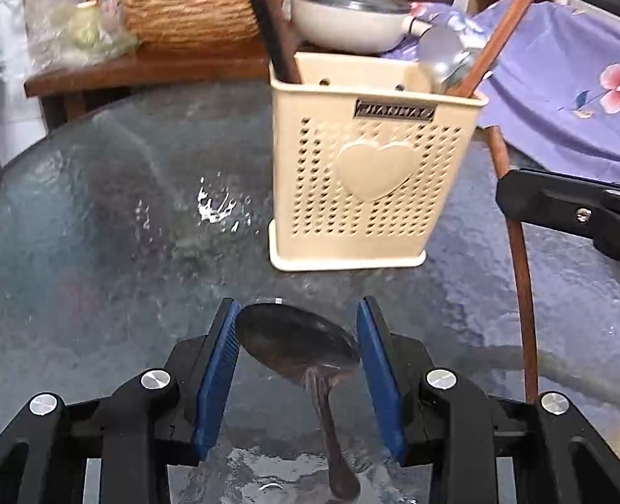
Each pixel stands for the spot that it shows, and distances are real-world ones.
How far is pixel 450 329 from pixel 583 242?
0.244 m

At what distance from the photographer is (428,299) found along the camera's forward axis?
30.7cm

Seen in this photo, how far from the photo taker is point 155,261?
1.014ft

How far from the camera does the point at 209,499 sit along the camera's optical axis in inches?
7.21

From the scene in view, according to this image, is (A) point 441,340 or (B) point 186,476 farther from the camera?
(A) point 441,340

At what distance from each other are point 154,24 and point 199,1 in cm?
11.4

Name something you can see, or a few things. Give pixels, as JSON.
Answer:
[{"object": "metal spoon", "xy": [298, 343]}, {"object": "round glass desk", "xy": [81, 237]}]

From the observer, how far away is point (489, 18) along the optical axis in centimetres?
90.0

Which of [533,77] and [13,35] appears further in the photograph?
[533,77]

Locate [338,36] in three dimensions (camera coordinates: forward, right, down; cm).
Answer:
(72.1, 6.1, -44.7)

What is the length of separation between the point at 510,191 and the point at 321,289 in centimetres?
19.4

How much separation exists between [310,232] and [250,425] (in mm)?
146

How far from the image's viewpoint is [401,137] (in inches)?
9.25

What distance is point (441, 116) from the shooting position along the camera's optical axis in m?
0.227

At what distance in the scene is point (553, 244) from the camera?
37.1 cm

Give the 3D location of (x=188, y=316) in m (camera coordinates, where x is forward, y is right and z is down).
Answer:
(0.274, -0.089, 0.049)

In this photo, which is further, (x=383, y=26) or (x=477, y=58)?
(x=383, y=26)

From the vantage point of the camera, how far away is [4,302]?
0.824 feet
